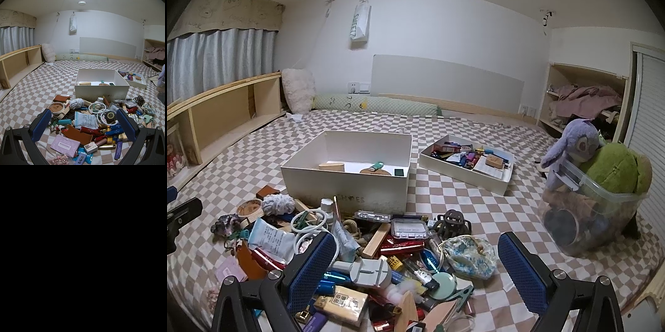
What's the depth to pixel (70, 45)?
I'd say 1225 millimeters.

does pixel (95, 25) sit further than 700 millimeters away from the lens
yes

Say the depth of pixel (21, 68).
Pixel (21, 68) sits about 912 millimeters away.

